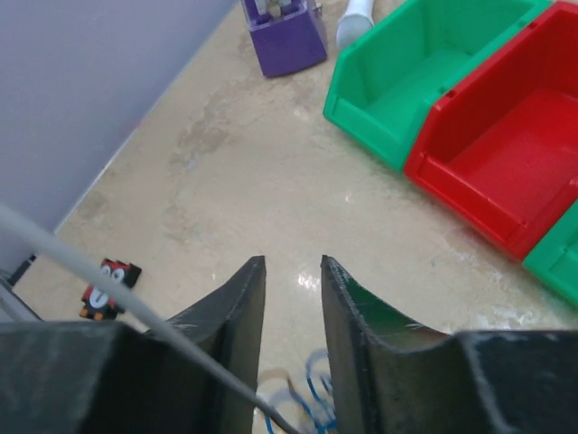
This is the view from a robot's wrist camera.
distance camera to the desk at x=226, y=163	17.7 inches
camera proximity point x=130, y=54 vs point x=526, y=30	Point x=526, y=30
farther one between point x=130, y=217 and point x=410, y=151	Point x=130, y=217
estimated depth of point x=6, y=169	19.0 inches
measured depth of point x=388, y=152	12.9 inches
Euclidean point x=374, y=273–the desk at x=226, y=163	9.4 inches
